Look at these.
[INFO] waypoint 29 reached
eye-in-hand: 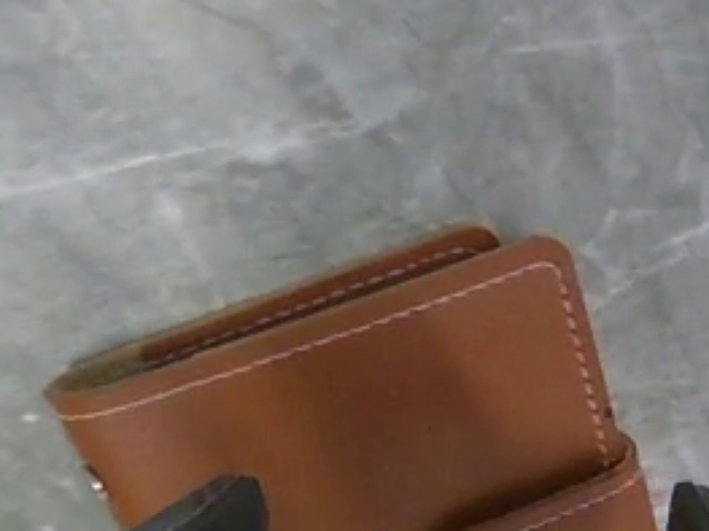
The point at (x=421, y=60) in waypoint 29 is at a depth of 15.9 cm.
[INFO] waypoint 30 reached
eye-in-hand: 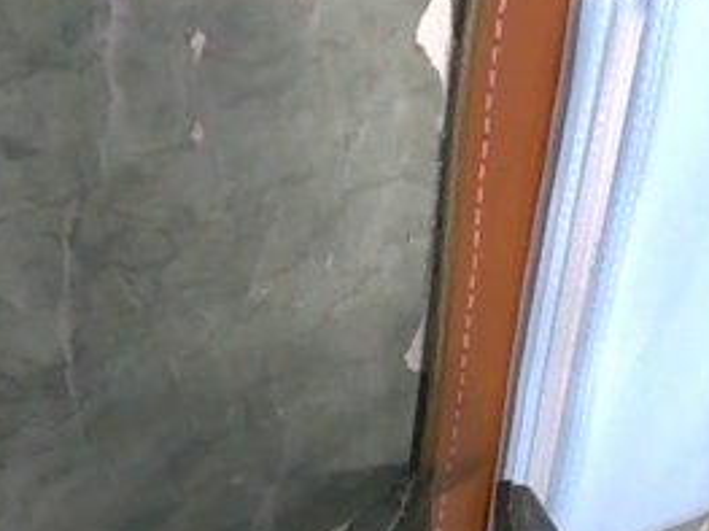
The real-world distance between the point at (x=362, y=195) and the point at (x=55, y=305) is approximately 3.8 cm.
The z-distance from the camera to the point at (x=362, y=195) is 13.2 cm.
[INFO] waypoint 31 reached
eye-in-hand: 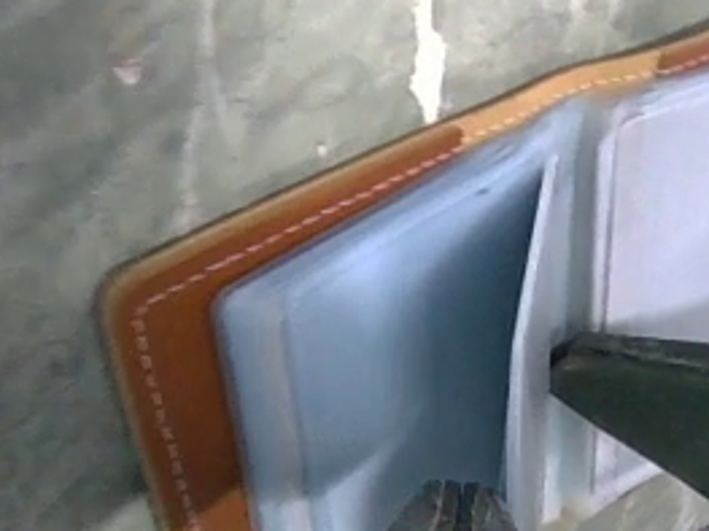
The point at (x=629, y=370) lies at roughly 17.8 cm from the camera.
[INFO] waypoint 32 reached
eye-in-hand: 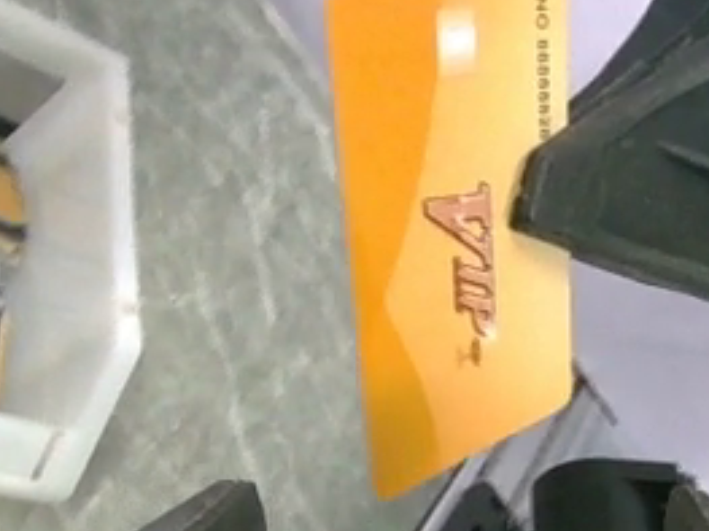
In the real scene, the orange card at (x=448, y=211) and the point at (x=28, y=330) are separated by 29.1 cm, point to point.
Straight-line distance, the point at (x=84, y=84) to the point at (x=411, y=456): 31.9 cm.
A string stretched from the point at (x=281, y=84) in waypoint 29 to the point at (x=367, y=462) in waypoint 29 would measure 5.7 cm.
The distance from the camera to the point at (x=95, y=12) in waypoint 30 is 10.6 cm.
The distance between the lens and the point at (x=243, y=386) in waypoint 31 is 14.3 cm.
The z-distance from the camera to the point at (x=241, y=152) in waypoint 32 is 63.1 cm.
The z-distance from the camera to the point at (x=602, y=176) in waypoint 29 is 16.7 cm.
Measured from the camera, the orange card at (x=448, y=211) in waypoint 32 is 18.0 cm away.
